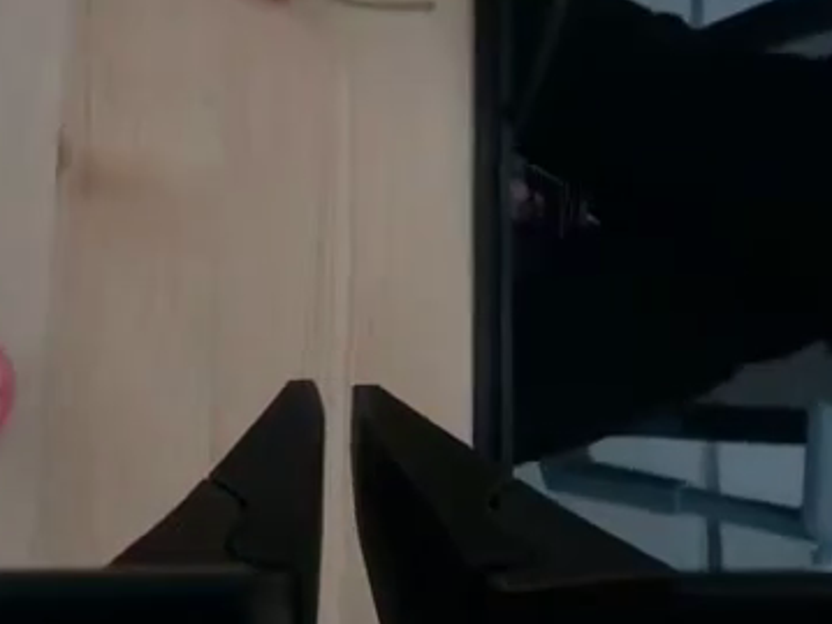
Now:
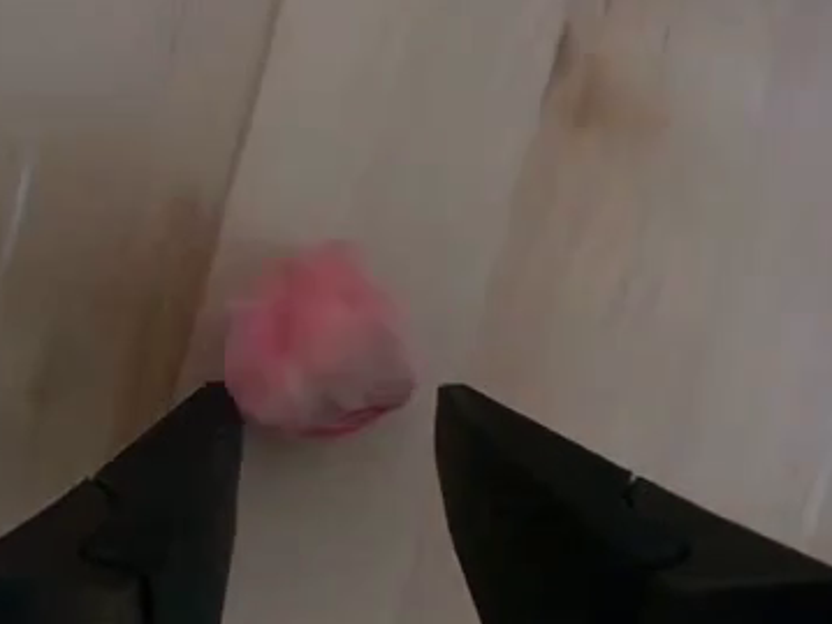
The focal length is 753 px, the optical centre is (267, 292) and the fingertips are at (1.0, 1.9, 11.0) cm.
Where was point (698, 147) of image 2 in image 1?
[178, 196]
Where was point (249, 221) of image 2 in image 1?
out of view
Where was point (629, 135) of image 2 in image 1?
[126, 198]
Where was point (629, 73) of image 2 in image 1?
[115, 156]
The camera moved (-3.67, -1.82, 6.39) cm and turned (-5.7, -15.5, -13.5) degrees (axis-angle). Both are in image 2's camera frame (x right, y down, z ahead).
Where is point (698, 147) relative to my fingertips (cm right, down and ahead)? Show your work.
In image 1: (178, 196)
Lens distortion: small
With the camera's turn undone = (178, 196) rotated by (5.7, 15.5, 13.5) degrees = (416, 123)
Disparity in x = 416 - 698 = -282 px
Pixels from centre = 416 - 267 = 149 px
Depth = (focal length × move right - pixels from centre × move ahead) / disparity = (753 × (-3.67) - 149 × 6.39) / (-282) = (-2763.51 - 952.11) / (-282) = -3715.62 / (-282) = 13.2 cm
Right of the camera = (x - centre x) × depth / focal length = (698 - 267) × 13.2 / 753 = 7.6 cm
Down from the camera = (y - centre y) × depth / focal length = (147 - 292) × 13.2 / 753 = -2.5 cm
Offset = (right, down, depth) - fingertips = (7.6, -2.5, 13.2) - (1.0, 1.9, 11.0) = (6.6, -4.4, 2.2) cm
Would the fingertips close on that exact spot? no
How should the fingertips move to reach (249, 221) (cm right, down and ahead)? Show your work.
In image 1: out of view, so can't triangulate
Estimated depth ≈ 10.7 cm
Right of the camera = (x - centre x) × depth / focal length = (249 - 267) × 10.7 / 753 = -0.3 cm
Down from the camera = (y - centre y) × depth / focal length = (221 - 292) × 10.7 / 753 = -1.0 cm
Offset = (right, down, depth) - fingertips = (-0.3, -1.0, 10.7) - (1.0, 1.9, 11.0) = (-1.3, -2.9, -0.3) cm
Would the fingertips close on that exact spot? no
